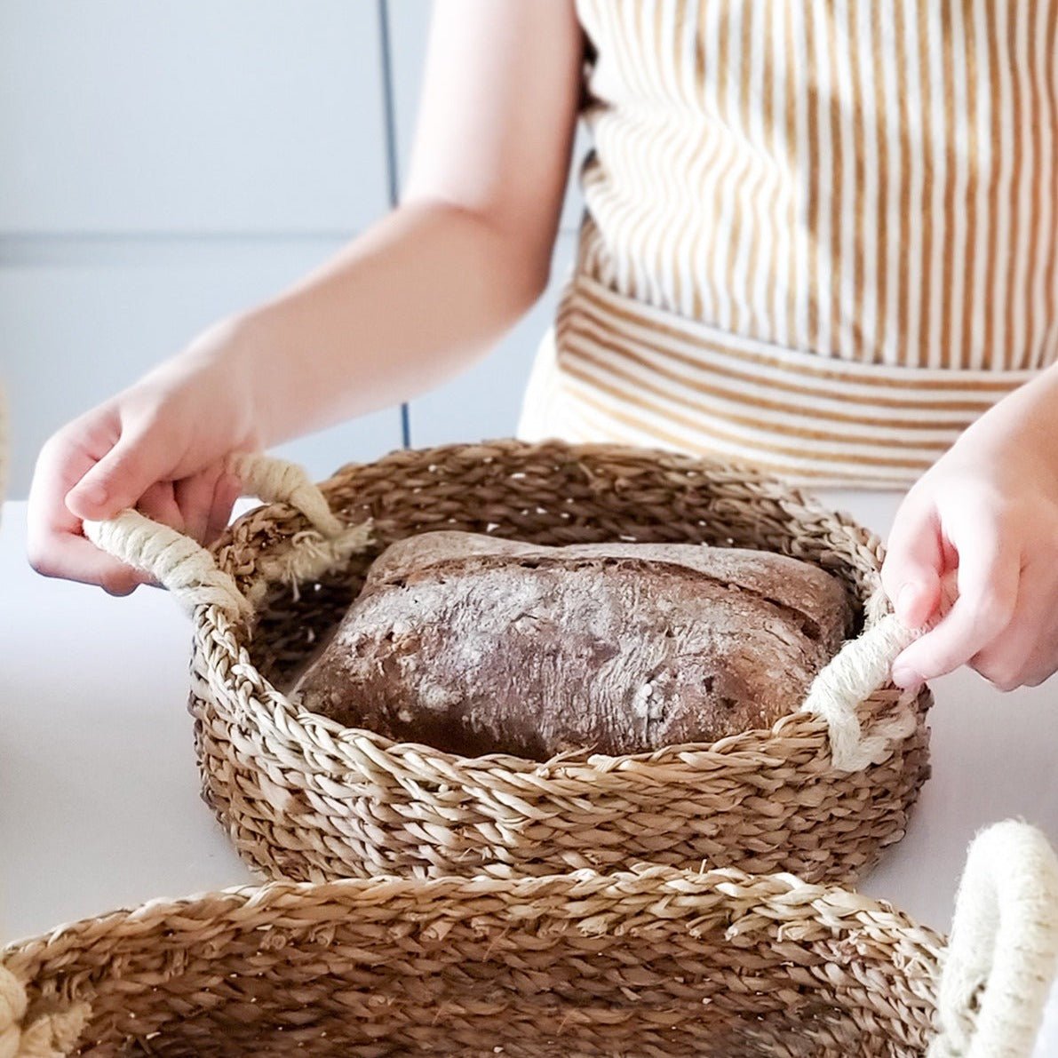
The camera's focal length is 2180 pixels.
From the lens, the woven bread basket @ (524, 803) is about 737 mm away.
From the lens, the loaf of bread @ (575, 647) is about 829 mm away.
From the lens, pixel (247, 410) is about 978 mm away.
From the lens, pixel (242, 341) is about 1010 mm away.
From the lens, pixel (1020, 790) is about 843 mm away.
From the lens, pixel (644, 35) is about 1159 mm away.
